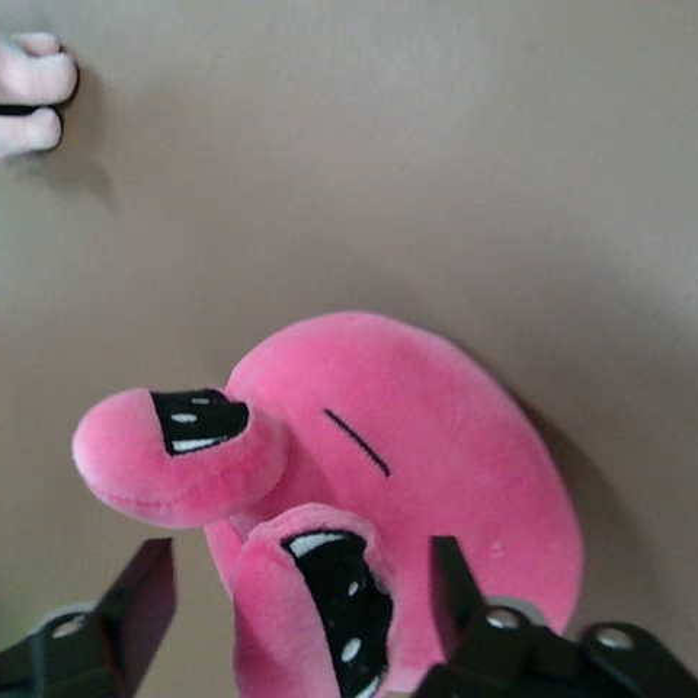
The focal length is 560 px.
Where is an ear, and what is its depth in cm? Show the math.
Position in the image: (170, 458)
Edges: (74, 456), (283, 460)
Apparent size = sqrt((283 - 74)^2 + (460 - 456)^2) = 209 px
True size ≈ 6.3 cm
Distance = focal length * true size / apparent size = 560 * 6.3 / 209 = 16.9 cm
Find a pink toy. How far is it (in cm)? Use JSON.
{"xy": [355, 439], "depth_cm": 19.8}
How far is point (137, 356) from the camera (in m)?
0.48
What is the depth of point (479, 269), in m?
0.31
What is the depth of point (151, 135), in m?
0.47
